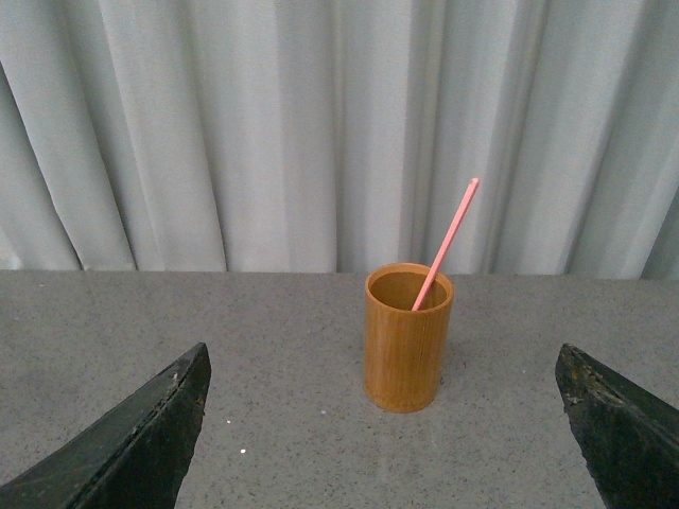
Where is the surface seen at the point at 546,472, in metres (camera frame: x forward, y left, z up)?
(0.373, -0.184, -0.190)

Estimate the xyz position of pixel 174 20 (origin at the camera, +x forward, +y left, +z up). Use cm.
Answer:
(48.4, 19.1, 27.7)

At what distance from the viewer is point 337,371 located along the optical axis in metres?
0.477

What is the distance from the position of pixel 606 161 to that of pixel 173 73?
23.53 inches

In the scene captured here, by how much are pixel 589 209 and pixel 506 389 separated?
0.346m

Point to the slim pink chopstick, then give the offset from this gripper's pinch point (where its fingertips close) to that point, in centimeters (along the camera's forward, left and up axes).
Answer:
(446,244), offset (30.7, -9.4, 3.7)

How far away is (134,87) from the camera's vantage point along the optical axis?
1.656 ft

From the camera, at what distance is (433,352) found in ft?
1.298

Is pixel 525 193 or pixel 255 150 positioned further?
pixel 525 193

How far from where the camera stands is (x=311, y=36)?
491 millimetres

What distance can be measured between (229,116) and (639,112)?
54.7 centimetres

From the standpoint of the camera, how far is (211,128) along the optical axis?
1.877 ft

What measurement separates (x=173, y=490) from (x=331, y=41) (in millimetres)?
530

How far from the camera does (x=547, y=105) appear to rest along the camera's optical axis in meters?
0.567

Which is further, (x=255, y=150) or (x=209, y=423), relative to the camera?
(x=255, y=150)

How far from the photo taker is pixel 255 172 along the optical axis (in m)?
0.583

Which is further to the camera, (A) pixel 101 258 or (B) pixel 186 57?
(A) pixel 101 258

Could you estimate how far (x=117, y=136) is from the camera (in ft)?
1.881
